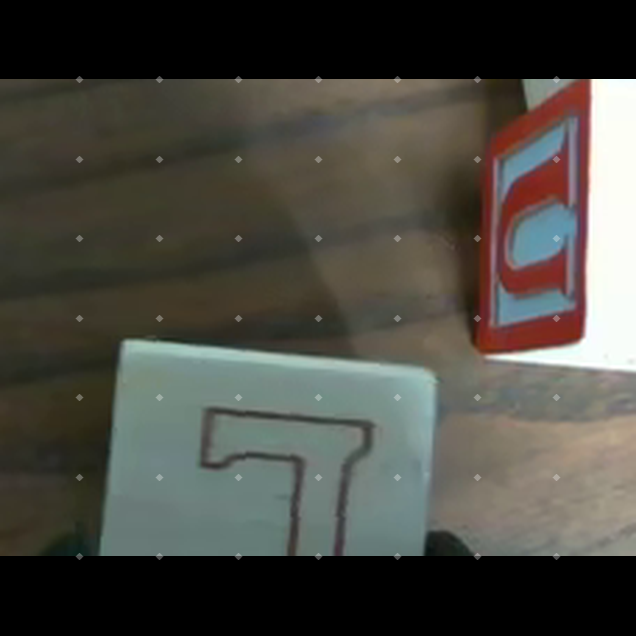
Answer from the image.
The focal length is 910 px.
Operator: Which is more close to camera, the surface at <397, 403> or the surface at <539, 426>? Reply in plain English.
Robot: Of the surface at <539, 426> and the surface at <397, 403>, the one nearer the lens is the surface at <397, 403>.
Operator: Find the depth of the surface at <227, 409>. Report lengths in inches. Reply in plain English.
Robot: The picture puts the surface at <227, 409> at a depth of 3.4 in.
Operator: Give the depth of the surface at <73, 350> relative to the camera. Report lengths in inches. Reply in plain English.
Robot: Looking through the camera, the surface at <73, 350> is about 4.4 in away.
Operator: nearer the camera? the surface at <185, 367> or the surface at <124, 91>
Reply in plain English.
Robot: Looking at the surface at <185, 367> and the surface at <124, 91>, the camera sits closer to the surface at <185, 367>.
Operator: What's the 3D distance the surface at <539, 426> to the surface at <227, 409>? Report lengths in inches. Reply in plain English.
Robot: The 3D distance between the surface at <539, 426> and the surface at <227, 409> comes to 2.2 in.
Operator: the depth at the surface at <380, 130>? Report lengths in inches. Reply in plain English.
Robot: The camera sees the surface at <380, 130> at a depth of 4.9 in.
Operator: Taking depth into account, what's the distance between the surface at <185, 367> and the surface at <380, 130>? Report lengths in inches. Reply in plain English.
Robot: Going straight from the surface at <185, 367> to the surface at <380, 130> covers 2.1 in.
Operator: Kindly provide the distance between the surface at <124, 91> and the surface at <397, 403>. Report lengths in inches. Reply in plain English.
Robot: From the surface at <124, 91> to the surface at <397, 403> it is 2.3 in.
